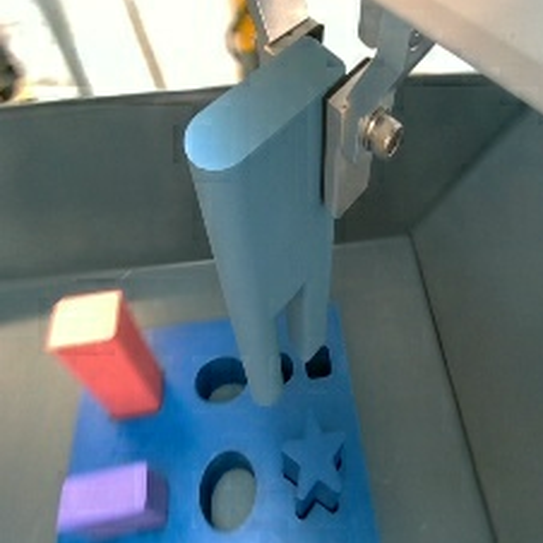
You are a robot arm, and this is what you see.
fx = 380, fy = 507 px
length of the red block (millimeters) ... 98
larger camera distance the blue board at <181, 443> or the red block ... blue board
